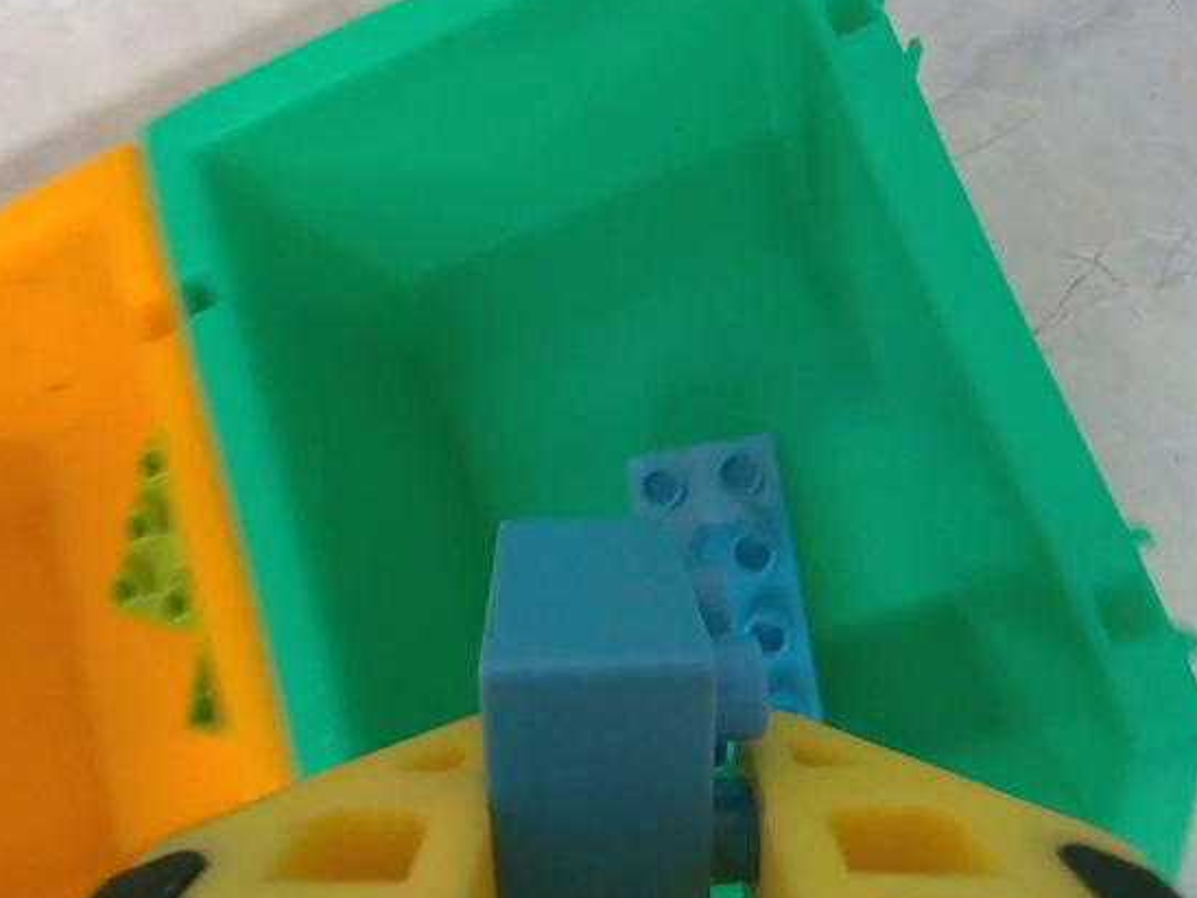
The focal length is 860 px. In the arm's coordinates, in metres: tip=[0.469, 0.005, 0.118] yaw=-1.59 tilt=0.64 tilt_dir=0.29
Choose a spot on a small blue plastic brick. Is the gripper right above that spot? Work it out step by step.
Small blue plastic brick: at (597, 739)
Going straight down, the gripper lands at: (626, 759)
Gap right in the image ≈ 0.004 m
Gap up in the image ≈ 0.008 m
Image right, in the arm's axes = (cos(yaw), sin(yaw)) = (cos(-1.59), sin(-1.59)) = (-0.019, -1.000)
Image up, in the arm's axes = (-sin(yaw), cos(yaw)) = (1.000, -0.019)
Move = gap right · image right + gap up · image up = 0.004 · (-0.019, -1.000) + 0.008 · (1.000, -0.019) = (0.008, -0.004) m
Goal = tip + move = (0.469, 0.005) + (0.008, -0.004) = (0.477, 0.001) m
Length of the move = √(0.008² + (-0.004)²) = 0.009 m
Lined up (within 0.02 m)? 0.009 < 0.02, so yes
